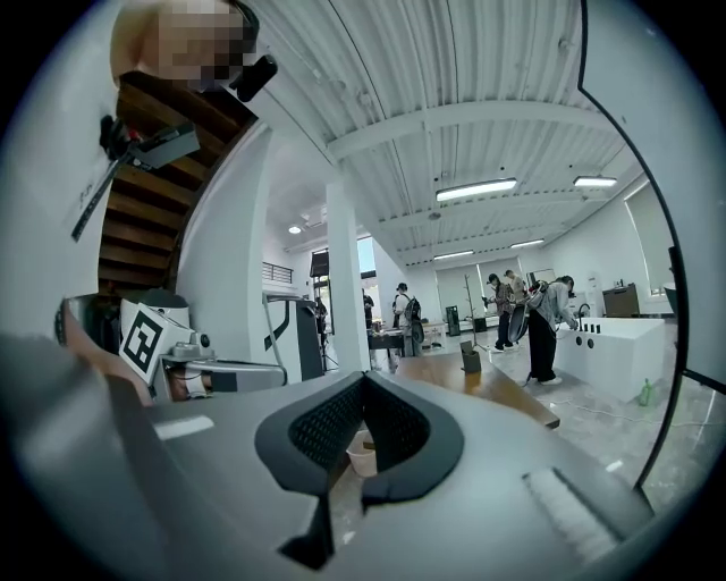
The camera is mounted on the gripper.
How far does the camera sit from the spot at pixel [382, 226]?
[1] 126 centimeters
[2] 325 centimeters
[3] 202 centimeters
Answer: 2
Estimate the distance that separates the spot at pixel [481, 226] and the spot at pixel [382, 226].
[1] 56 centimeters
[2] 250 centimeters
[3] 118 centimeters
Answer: 2
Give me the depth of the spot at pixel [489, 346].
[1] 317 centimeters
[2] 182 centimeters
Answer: 1
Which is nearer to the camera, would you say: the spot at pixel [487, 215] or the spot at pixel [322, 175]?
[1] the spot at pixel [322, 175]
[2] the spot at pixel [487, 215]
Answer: 1
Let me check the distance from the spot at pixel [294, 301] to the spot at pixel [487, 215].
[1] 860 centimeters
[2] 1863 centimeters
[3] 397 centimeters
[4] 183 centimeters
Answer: 3
